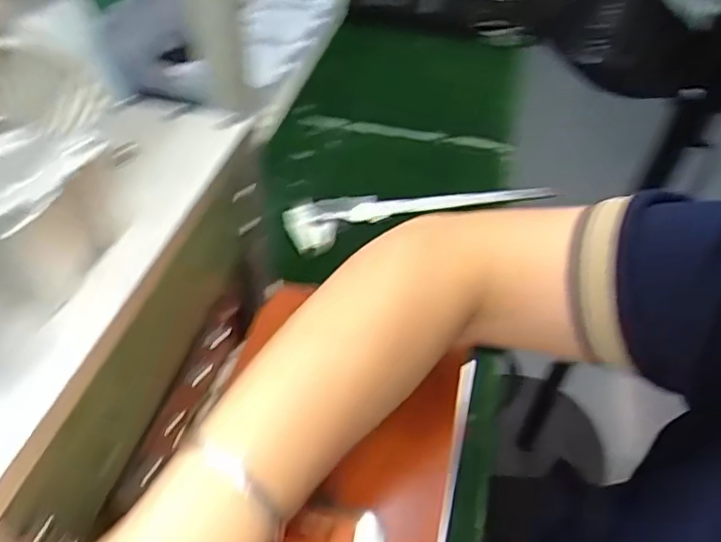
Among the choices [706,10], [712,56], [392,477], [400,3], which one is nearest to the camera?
[392,477]

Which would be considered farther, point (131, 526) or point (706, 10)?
point (706, 10)

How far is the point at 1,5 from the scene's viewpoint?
405 millimetres

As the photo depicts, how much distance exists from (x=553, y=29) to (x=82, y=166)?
816 millimetres

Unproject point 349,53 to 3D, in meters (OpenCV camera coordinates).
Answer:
(-0.018, -0.352, 0.954)

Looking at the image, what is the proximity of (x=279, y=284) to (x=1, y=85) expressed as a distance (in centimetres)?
23.9

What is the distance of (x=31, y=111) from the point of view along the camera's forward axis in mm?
426

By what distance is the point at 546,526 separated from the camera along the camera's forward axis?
0.489m

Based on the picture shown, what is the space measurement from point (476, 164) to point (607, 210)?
462 millimetres

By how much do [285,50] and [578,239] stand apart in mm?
674

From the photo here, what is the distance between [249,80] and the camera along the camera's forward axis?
34.51 inches

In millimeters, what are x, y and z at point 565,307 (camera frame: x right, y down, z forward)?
(98, 18, 282)

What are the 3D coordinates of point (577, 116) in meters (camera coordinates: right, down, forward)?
(0.262, -0.186, 0.709)

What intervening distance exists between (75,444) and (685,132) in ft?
2.278

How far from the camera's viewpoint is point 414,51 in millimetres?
951

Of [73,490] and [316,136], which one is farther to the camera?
[316,136]

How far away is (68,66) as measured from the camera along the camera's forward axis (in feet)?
1.509

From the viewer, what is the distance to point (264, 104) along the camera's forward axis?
2.576ft

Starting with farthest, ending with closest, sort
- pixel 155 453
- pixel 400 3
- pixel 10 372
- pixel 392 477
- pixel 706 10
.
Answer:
pixel 400 3
pixel 706 10
pixel 392 477
pixel 155 453
pixel 10 372

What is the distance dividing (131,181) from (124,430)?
0.116 m

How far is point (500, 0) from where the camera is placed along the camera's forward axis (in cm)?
99.6

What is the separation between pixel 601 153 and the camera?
73.1 centimetres

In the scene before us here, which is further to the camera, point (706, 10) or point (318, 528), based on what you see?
point (706, 10)
